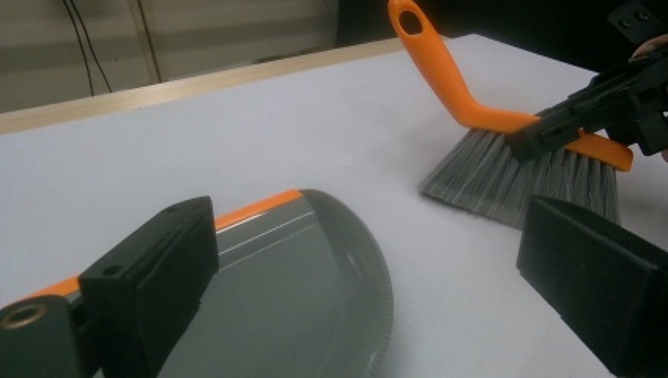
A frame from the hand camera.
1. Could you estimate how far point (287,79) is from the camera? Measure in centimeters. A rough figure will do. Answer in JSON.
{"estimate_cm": 43}
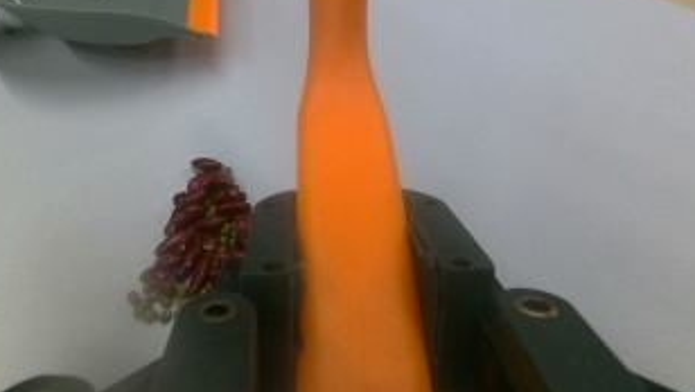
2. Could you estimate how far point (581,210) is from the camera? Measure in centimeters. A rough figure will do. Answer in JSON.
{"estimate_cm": 21}
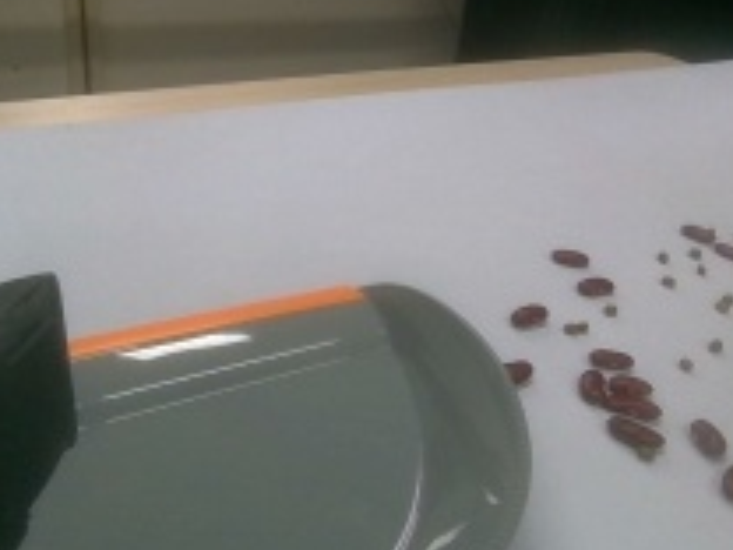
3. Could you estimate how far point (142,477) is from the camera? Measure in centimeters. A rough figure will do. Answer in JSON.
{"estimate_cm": 20}
